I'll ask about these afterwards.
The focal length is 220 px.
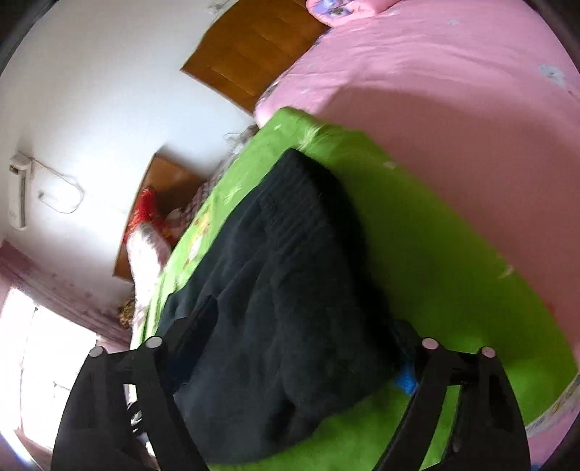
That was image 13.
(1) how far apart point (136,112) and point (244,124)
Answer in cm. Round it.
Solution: Approx. 83 cm.
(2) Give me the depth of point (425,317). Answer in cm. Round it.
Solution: Approx. 11 cm.
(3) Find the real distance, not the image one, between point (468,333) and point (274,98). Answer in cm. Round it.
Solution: Approx. 109 cm.
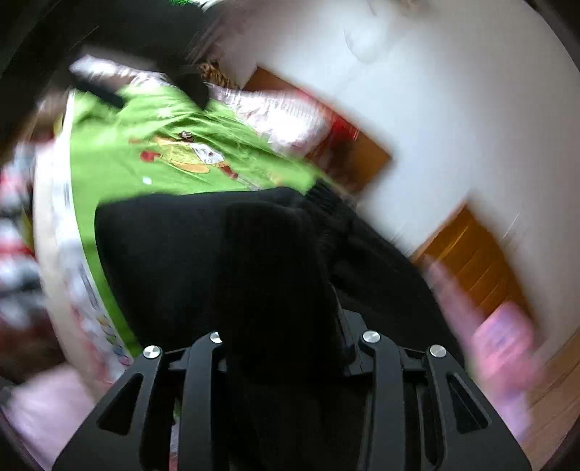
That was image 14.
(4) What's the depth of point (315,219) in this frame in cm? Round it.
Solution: Approx. 20 cm.
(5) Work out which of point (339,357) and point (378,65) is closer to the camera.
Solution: Point (339,357).
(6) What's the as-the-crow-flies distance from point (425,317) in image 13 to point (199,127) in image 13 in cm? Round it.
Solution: Approx. 165 cm.
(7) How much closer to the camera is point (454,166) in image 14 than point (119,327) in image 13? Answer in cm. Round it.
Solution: 61 cm.
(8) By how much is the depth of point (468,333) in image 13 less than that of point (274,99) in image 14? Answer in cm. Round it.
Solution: 121 cm.
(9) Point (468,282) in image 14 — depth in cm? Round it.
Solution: Approx. 119 cm.
